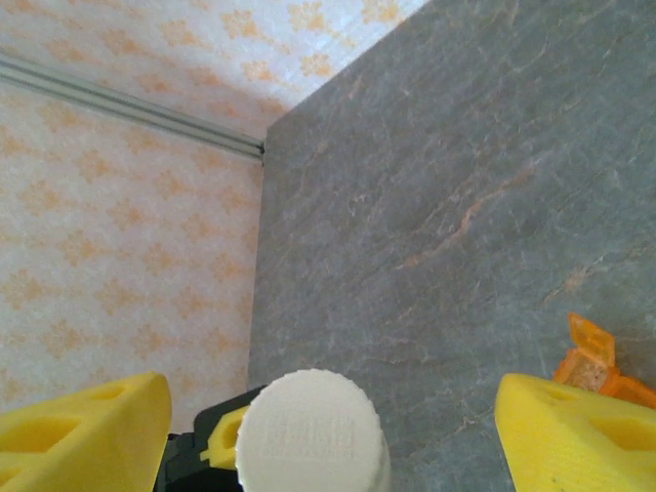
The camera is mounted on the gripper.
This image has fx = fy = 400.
Input: how much further does the gripper need to advance to be level with the cap
Tell me briefly.
Output: The gripper's remaining advance to be level with the cap is 0.7 cm.
Input: Say the move that gets the fingers lined up with the cap. Tell me briefly.
Output: Getting the TCP in line with the cap takes 0.6 cm left and 2.1 cm down.
